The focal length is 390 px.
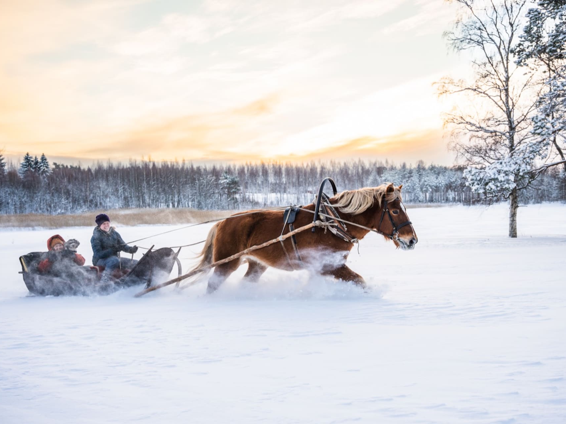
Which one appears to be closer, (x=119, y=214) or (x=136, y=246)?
(x=136, y=246)

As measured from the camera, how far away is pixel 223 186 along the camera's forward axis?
230 feet

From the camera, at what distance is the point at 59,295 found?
20.1 ft

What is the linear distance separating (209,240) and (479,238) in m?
14.0

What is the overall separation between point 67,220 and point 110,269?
25087mm

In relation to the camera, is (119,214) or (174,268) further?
(119,214)

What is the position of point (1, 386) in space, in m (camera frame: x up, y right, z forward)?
(-1.26, -2.04, 2.78)

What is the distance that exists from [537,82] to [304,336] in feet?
47.7

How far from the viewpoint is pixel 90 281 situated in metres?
5.95

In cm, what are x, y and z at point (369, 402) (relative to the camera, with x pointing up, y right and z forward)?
(-114, 52, 230)

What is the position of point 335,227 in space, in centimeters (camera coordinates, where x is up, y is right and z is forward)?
(-21, 71, 519)

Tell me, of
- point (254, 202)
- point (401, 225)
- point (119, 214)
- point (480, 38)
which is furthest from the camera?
point (254, 202)

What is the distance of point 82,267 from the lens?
604 cm

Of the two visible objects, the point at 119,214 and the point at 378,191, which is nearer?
the point at 378,191

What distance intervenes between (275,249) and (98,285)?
2.87m

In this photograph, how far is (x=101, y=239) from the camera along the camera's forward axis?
247 inches

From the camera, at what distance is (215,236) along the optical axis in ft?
19.5

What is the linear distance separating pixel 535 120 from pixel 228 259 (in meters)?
10.8

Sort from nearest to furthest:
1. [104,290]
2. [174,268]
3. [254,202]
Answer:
[104,290], [174,268], [254,202]

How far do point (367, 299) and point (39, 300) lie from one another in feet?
15.9

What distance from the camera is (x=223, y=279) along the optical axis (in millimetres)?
5660

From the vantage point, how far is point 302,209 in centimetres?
548

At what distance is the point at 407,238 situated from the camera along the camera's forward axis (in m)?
5.01
